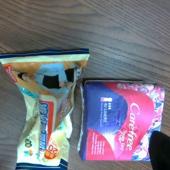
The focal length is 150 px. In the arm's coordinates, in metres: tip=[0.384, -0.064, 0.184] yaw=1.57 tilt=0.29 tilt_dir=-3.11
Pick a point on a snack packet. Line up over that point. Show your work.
Snack packet: at (44, 113)
Spot straight below the gripper: (66, 95)
Offset right in the picture ≈ -0.030 m
Offset up in the picture ≈ -0.025 m
Picture right, in the arm's axes = (cos(yaw), sin(yaw)) = (cos(1.57), sin(1.57)) = (0.001, 1.000)
Picture up, in the arm's axes = (-sin(yaw), cos(yaw)) = (-1.000, 0.001)
Move = offset right × picture right + offset up × picture up = -0.030 × (0.001, 1.000) + (-0.025) × (-1.000, 0.001) = (0.025, -0.030) m
New position = tip + move = (0.384, -0.064) + (0.025, -0.030) = (0.409, -0.094) m
Length of the move = √(0.025² + (-0.030)²) = 0.039 m
Lined up already (within 0.02 m)? 0.039 ≥ 0.02, so no
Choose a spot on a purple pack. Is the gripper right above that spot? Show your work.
Purple pack: at (122, 120)
Spot straight below the gripper: (66, 95)
Offset right in the picture ≈ 0.085 m
Offset up in the picture ≈ -0.041 m
Picture right, in the arm's axes = (cos(yaw), sin(yaw)) = (cos(1.57), sin(1.57)) = (0.001, 1.000)
Picture up, in the arm's axes = (-sin(yaw), cos(yaw)) = (-1.000, 0.001)
Move = offset right × picture right + offset up × picture up = 0.085 × (0.001, 1.000) + (-0.041) × (-1.000, 0.001) = (0.041, 0.085) m
New position = tip + move = (0.384, -0.064) + (0.041, 0.085) = (0.425, 0.021) m
Length of the move = √(0.041² + 0.085²) = 0.094 m
Lined up (within 0.02 m)? 0.094 ≥ 0.02, so no
